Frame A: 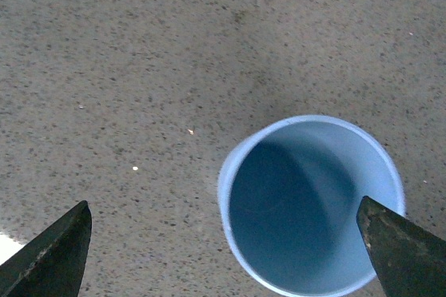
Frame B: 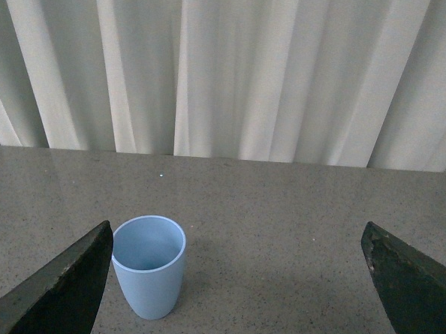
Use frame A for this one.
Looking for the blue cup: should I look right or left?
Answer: right
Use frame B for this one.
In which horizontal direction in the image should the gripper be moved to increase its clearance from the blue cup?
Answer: right
